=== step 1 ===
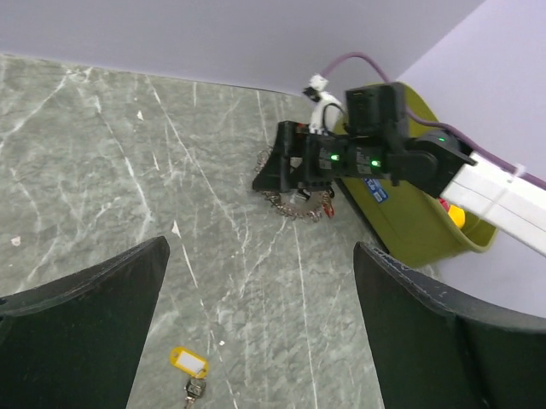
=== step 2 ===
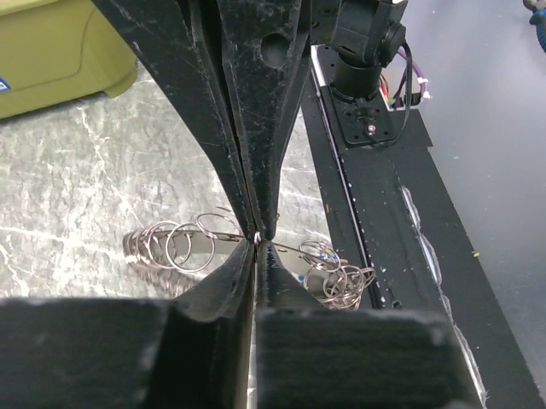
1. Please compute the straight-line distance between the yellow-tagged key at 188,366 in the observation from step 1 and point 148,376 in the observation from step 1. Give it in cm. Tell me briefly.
I get 4.4 cm.
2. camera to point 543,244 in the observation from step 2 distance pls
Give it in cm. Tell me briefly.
I'd estimate 37.0 cm.
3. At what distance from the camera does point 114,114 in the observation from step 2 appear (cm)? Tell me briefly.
That's 49.0 cm.
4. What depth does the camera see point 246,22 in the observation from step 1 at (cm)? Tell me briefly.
The camera is 55.1 cm from point 246,22 in the observation from step 1.
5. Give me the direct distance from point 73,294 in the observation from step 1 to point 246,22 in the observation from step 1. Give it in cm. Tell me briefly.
About 57.2 cm.
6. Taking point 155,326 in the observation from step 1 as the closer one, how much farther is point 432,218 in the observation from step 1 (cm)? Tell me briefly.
Approximately 19.3 cm.
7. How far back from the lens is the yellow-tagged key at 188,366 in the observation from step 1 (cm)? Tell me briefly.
Roughly 38.1 cm from the viewpoint.
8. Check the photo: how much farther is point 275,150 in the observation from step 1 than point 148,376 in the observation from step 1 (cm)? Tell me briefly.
About 13.0 cm.
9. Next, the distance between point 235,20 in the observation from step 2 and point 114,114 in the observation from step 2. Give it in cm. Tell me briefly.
I'd say 48.2 cm.
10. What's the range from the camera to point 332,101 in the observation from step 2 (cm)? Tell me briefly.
Maybe 47.3 cm.
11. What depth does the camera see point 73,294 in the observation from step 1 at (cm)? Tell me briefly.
Maybe 8.3 cm.
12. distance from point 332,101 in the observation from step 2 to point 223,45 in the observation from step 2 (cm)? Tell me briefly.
41.9 cm or so.
